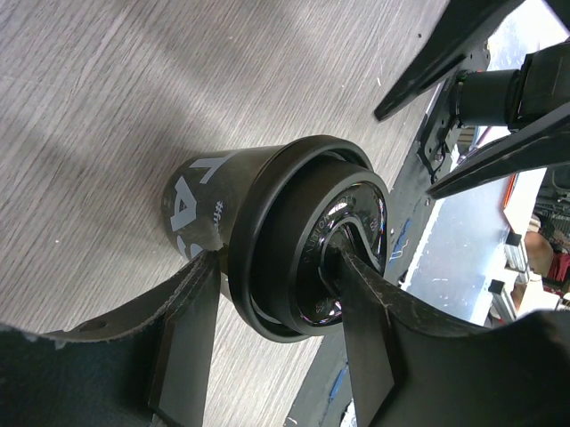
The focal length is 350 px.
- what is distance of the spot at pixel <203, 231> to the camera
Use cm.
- 15.5 centimeters
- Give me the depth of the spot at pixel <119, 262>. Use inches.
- 7.4 inches
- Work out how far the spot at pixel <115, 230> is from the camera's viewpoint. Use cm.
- 18.2 centimeters
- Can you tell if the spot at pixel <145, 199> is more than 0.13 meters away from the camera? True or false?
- True
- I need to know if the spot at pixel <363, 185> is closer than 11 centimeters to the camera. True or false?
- False
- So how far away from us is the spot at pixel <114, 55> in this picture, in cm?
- 16.6 centimeters
